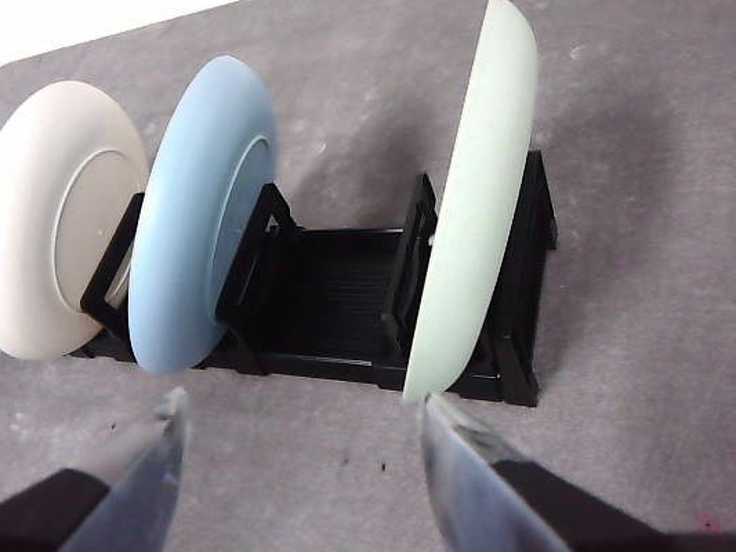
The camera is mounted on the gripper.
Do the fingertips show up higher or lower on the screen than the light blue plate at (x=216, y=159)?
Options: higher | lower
lower

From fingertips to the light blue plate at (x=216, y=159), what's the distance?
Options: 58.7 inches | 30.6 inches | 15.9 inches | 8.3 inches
8.3 inches

